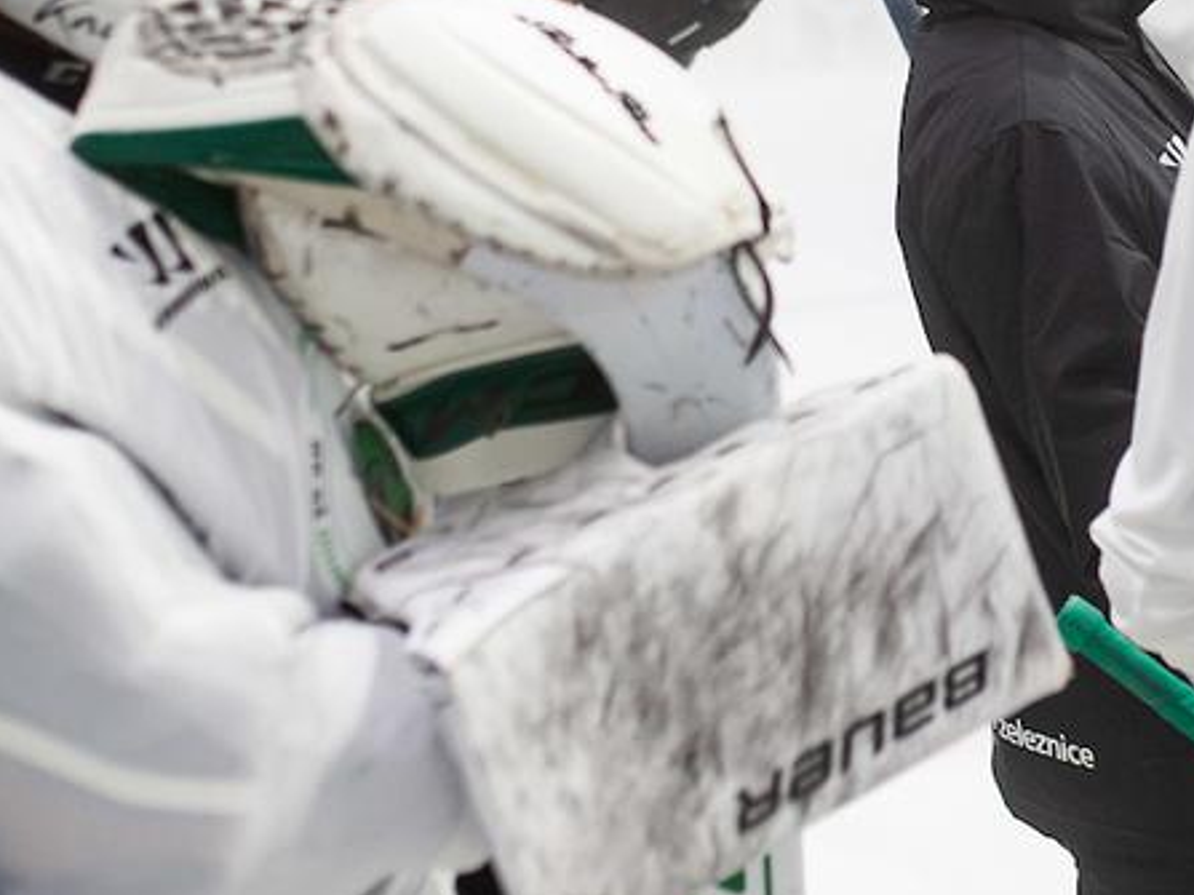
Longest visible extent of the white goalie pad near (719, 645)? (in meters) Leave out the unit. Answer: 0.34
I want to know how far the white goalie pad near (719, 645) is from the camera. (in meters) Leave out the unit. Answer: 2.35
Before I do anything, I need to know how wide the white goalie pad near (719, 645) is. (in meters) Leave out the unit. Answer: 0.23
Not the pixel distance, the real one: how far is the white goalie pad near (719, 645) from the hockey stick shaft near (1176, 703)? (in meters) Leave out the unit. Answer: 0.84
